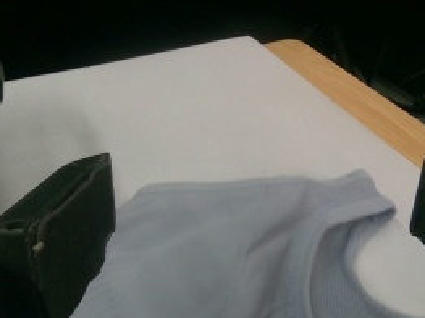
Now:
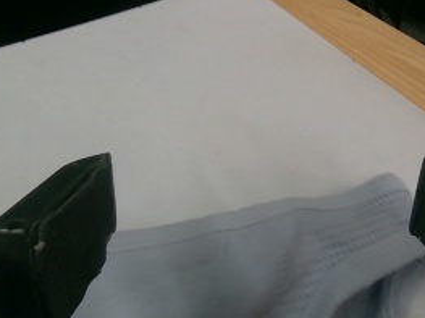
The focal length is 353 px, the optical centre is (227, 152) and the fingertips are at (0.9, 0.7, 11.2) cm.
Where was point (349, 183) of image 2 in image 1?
[328, 177]
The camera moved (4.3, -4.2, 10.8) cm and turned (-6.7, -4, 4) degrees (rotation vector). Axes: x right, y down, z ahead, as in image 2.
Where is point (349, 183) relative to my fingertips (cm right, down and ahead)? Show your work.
In image 1: (328, 177)
Lens distortion: small
Corrected for the turn = (328, 177) rotated by (6.7, 4, -4) degrees = (355, 128)
Shift in y = 128 - 183 = -55 px
Pixels from centre = 128 - 152 = -24 px
Depth = (focal length * move down - pixels from centre * move ahead) / shift = (353 * (-4.2) - (-24) * 10.8) / (-55) = (-1482.6 - (-259.2)) / (-55) = -1223.4 / (-55) = 22.2 cm
Right of the camera = (x - centre x) * depth / focal length = (349 - 227) * 22.2 / 353 = 7.7 cm
Down from the camera = (y - centre y) * depth / focal length = (183 - 152) * 22.2 / 353 = 1.9 cm
Offset = (right, down, depth) - fingertips = (7.7, 1.9, 22.2) - (0.9, 0.7, 11.2) = (6.8, 1.2, 11.0) cm
If I closed now, would that point be between the fingertips? no
